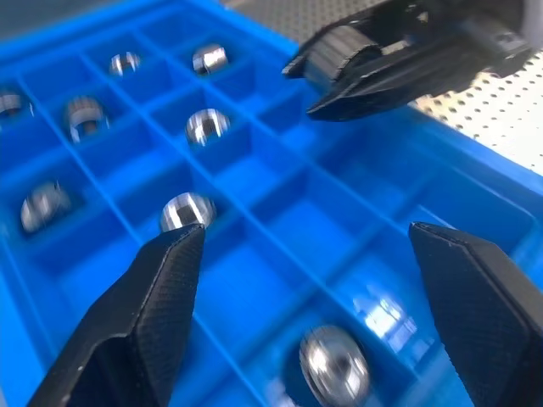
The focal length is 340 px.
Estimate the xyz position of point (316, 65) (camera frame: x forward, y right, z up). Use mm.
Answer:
(169, 22, 72)

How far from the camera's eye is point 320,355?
0.140m

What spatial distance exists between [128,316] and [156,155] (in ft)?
0.652

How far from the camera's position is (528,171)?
0.537ft

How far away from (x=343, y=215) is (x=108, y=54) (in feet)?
0.824

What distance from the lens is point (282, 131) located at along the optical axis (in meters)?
0.252

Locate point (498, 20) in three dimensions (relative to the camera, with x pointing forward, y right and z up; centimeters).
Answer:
(13.7, 9.4, 7.8)

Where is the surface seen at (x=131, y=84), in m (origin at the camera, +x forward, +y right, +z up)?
(0.267, -0.115, 0.099)

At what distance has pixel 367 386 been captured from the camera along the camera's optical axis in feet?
0.461

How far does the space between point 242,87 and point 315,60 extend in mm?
118

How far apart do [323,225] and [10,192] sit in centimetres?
18.9

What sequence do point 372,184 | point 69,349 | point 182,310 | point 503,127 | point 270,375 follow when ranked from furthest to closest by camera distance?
1. point 503,127
2. point 372,184
3. point 270,375
4. point 182,310
5. point 69,349

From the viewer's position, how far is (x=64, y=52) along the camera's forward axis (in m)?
0.273

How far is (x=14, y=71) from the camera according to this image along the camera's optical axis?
0.845 feet

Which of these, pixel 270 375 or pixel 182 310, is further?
pixel 270 375

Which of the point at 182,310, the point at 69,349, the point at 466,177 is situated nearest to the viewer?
the point at 69,349

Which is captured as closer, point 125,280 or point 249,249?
point 125,280

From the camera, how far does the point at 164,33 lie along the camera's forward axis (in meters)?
0.308

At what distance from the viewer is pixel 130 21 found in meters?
0.294

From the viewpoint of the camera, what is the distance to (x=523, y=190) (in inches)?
6.29

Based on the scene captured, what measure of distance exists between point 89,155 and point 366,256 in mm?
188

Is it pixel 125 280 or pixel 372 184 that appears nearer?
pixel 125 280

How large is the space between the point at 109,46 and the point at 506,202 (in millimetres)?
321
